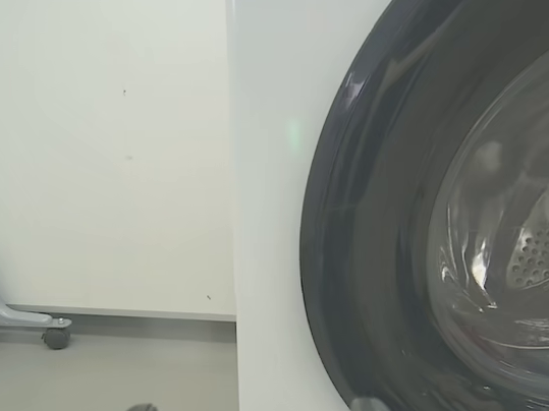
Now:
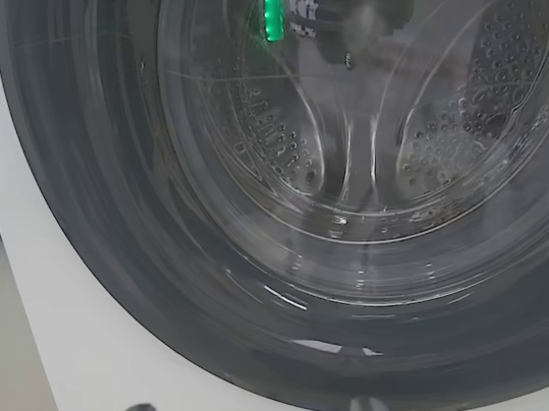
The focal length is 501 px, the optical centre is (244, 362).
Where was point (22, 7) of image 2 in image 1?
[333, 176]
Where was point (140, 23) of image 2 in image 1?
[418, 184]
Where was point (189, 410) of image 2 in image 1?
out of view
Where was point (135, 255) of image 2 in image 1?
[379, 375]
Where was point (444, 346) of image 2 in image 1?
out of view
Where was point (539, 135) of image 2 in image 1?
out of view
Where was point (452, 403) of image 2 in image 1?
out of view
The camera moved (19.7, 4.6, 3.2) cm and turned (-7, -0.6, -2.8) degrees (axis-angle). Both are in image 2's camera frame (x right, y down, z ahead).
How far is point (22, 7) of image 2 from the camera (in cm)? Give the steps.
In image 1: (333, 176)
Lens distortion: too large to triangulate
Estimated depth ≈ 27.9 cm
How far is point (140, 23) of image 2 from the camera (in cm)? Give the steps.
In image 1: (418, 184)
Lens distortion: too large to triangulate
Estimated depth ≈ 29.9 cm
